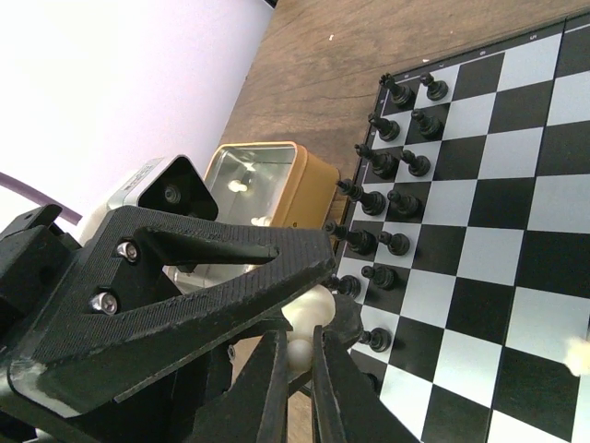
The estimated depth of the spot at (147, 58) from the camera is 59.6 cm.
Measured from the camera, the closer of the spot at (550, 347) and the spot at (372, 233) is the spot at (550, 347).
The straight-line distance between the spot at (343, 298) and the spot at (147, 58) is 61.3 cm.
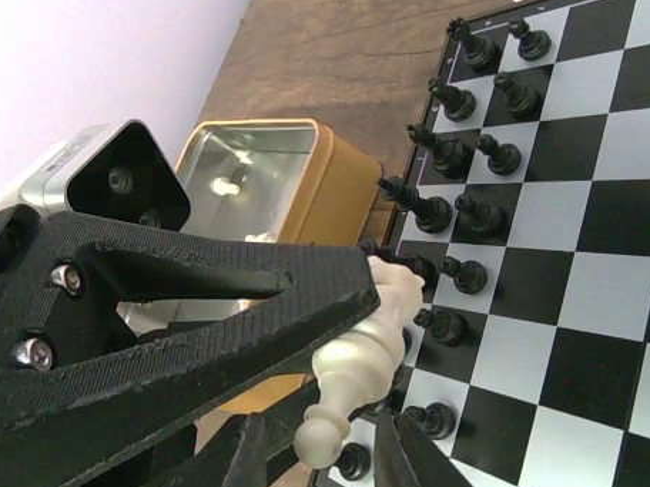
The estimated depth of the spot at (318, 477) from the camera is 28.3 cm.
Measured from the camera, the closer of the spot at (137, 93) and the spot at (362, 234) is the spot at (362, 234).
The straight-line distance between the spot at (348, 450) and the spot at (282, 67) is 36.3 cm.
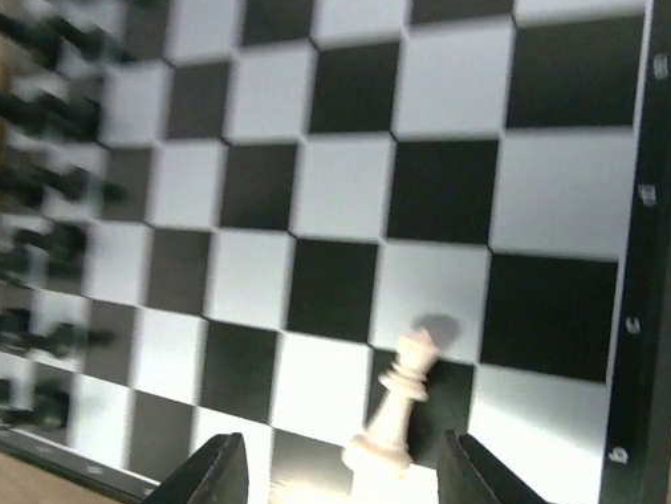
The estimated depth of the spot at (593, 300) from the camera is 12.9 cm.
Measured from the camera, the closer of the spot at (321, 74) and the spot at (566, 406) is the spot at (566, 406).
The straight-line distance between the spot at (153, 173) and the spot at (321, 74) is 7.7 cm.
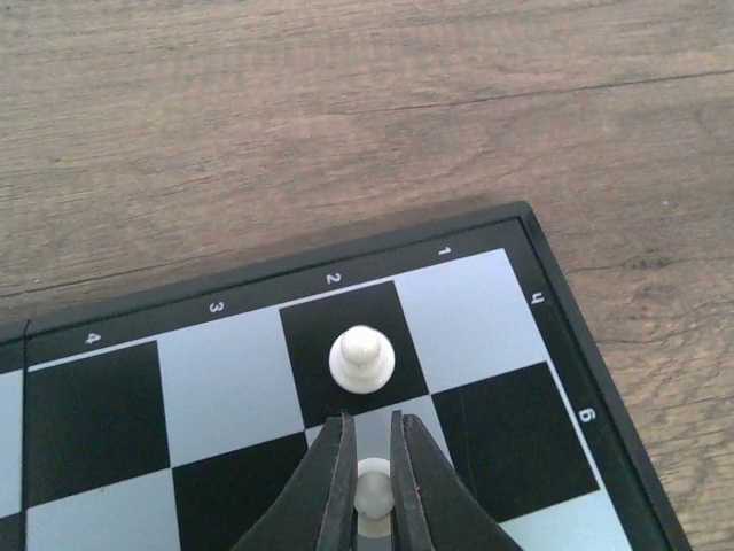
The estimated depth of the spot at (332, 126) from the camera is 16.2 cm.
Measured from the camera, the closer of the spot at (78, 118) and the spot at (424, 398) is the spot at (424, 398).
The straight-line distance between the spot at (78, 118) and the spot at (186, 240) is 6.7 cm.
